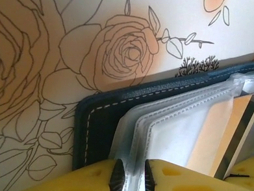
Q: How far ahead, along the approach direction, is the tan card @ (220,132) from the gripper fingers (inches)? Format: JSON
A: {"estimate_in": 1.2}
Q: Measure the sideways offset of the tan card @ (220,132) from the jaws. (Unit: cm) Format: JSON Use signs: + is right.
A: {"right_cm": 4.3}
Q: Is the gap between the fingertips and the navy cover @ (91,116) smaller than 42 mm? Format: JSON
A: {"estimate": true}
